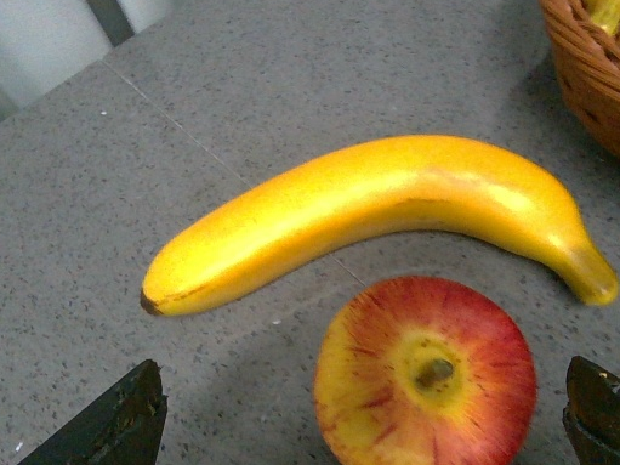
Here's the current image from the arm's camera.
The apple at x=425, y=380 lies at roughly 13.5 cm from the camera.
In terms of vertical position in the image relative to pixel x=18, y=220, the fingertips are further down.
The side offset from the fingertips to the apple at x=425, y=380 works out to 2.3 cm to the right.
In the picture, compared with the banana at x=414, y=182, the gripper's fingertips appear lower.
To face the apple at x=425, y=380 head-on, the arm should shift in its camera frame down.
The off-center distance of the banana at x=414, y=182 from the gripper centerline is 3.4 cm to the right.
